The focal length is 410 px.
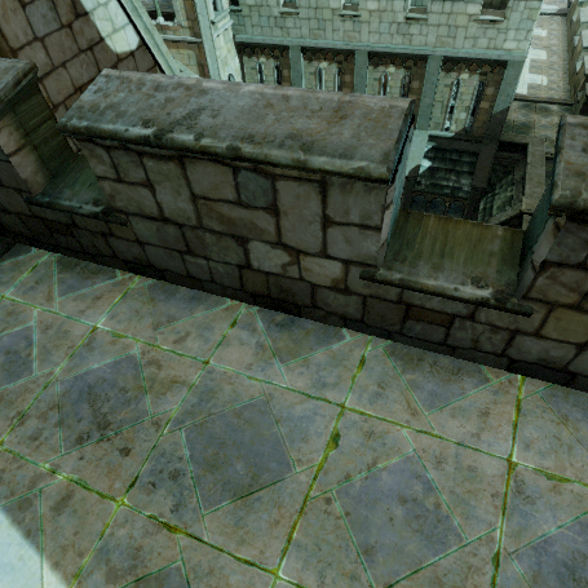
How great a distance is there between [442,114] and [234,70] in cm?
1054

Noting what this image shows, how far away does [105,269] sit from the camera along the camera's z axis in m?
4.33

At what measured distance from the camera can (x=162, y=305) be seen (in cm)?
396

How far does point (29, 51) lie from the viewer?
4738 millimetres

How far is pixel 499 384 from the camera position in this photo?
322cm

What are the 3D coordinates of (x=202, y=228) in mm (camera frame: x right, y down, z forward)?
(-741, -523, 3334)

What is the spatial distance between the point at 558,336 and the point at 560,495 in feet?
3.41

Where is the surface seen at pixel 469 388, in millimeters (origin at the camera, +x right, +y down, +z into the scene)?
(1364, 740, 3212)

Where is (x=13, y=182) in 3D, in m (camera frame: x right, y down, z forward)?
(-2.58, -1.01, 3.81)

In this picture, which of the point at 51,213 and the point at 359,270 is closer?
the point at 359,270

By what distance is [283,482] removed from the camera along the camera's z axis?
2836mm

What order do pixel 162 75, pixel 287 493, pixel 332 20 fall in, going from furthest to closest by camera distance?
pixel 332 20 > pixel 162 75 > pixel 287 493

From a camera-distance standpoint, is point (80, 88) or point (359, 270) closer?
point (359, 270)

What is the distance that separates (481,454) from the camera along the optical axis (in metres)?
2.88

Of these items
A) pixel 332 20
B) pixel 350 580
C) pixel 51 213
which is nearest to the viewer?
pixel 350 580

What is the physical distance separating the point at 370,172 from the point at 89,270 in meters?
3.27

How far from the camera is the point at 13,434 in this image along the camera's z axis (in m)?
3.19

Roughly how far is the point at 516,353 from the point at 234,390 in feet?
7.14

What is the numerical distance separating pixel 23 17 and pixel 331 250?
4.53m

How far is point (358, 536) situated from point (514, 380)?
170 cm

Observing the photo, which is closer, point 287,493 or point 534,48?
point 287,493

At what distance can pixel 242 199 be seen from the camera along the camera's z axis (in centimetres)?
292

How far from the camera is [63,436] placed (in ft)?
10.4
